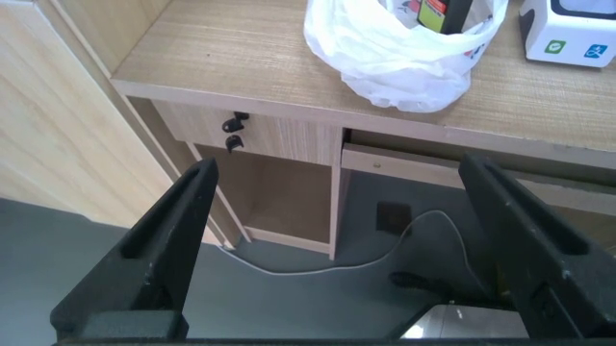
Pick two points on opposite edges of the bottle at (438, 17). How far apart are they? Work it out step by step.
Real span ≈ 6.4 cm
Endpoints: (418, 17), (466, 17)
Span in pixels = 466 − 418 = 48 px
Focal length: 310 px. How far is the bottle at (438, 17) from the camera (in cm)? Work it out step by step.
Depth = focal length × real span / span in pixels = 310 × 6.4 / 48 = 41.3 cm
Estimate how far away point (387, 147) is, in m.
0.47
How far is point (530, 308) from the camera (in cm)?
8.6
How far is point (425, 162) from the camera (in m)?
0.45
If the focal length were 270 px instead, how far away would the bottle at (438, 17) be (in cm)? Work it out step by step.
Depth = focal length × real span / span in pixels = 270 × 6.4 / 48 = 36.0 cm
